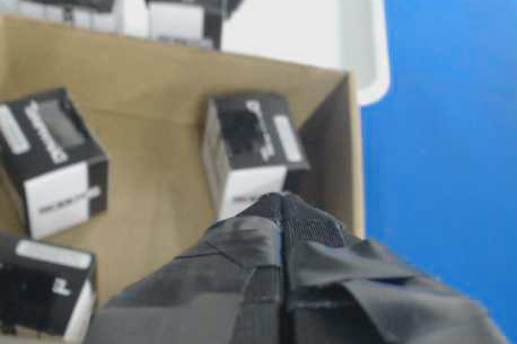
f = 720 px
From the lens, the black box at (52,160) is about 37 centimeters away.
The black box at (52,160) is approximately 6 centimeters in width.
